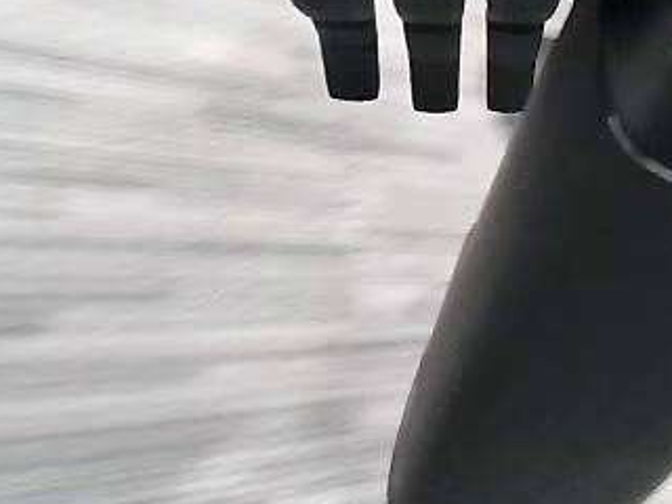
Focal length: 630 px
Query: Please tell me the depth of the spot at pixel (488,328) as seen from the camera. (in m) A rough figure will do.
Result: 0.08 m.
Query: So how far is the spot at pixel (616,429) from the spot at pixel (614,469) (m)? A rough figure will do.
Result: 0.01 m.
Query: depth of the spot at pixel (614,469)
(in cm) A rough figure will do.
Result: 8 cm.
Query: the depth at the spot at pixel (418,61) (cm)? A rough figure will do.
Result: 14 cm.
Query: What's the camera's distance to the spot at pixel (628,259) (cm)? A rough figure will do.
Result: 6 cm.
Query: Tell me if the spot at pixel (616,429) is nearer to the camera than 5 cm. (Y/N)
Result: N.
